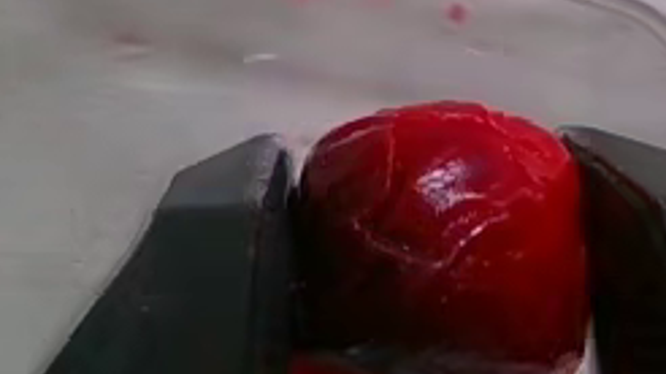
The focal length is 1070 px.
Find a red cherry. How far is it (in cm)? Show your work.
Pixel: (442, 229)
Opposite edges: (305, 270), (584, 263)
Apparent size = √((584 − 305)² + (270 − 263)²) = 279 px
Physical size ≈ 2.3 cm
Distance from the camera = focal length × physical size / apparent size = 1070 × 2.3 / 279 = 8.8 cm
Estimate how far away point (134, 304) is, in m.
0.07
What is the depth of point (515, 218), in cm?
8.5
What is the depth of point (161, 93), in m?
0.12
